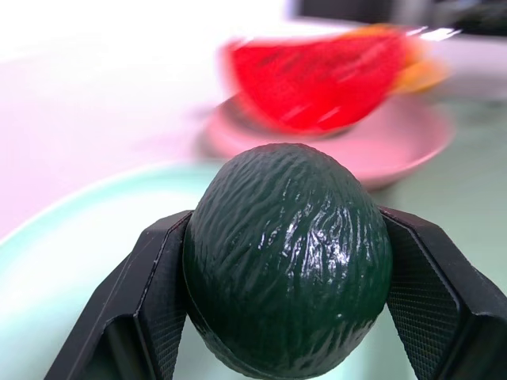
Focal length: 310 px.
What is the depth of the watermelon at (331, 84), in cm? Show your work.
Physical size ≈ 13.3 cm
Edge pixels: (235, 91), (394, 80)
Size in the image = sqrt((394 - 235)^2 + (91 - 80)^2) = 159 px
Depth = focal length * physical size / size in the image = 310 * 13.3 / 159 = 25.9 cm
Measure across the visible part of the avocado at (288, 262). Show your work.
Physical size ≈ 5.0 cm
Edge pixels: (183, 262), (391, 262)
Size in the image = 391 - 183 = 208 px
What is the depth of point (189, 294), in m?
0.075
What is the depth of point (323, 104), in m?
0.264
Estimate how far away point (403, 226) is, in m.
0.079
